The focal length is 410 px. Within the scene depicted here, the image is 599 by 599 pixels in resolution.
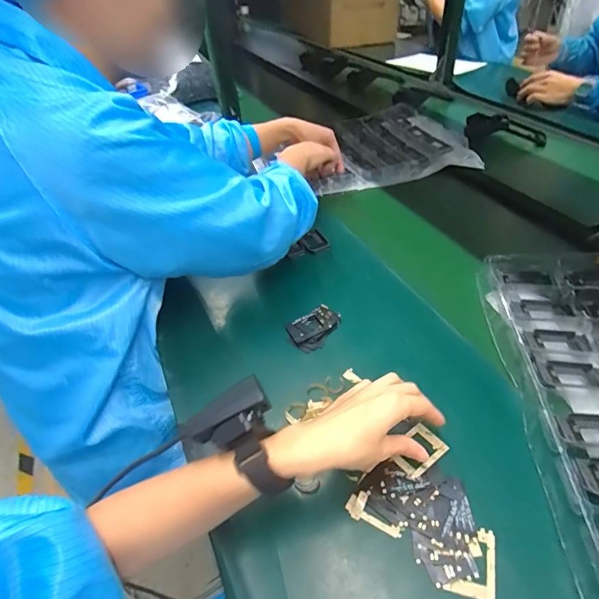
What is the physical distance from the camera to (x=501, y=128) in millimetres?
945

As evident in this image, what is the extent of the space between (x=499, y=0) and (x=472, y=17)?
0.10m

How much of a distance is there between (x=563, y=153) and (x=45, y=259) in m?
1.04

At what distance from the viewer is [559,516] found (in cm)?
33.5

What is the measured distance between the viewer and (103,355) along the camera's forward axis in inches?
19.71

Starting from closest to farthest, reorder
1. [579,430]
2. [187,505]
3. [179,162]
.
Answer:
[187,505], [579,430], [179,162]

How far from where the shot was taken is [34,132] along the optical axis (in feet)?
1.27

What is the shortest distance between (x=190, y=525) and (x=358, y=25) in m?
2.02

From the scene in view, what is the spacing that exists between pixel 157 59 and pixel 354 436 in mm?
534

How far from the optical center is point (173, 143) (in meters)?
0.45

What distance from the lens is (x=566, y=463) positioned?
0.34 metres

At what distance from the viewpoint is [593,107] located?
999 millimetres

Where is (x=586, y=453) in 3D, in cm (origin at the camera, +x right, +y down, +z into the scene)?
(26.8, 14.4, 36.0)

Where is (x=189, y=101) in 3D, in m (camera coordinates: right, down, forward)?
(-0.339, -0.607, 1.314)

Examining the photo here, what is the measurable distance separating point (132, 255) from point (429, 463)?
1.284ft

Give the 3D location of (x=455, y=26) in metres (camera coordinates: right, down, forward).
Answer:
(0.434, -0.752, 1.170)

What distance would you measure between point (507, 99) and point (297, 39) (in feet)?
4.40

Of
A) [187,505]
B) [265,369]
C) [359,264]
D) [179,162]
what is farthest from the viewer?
[359,264]

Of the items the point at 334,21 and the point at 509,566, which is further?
the point at 334,21

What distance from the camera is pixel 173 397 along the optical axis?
49.6 centimetres

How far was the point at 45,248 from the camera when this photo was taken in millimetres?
435

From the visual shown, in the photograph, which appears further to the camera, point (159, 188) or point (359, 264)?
point (359, 264)

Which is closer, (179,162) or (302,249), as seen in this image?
(179,162)
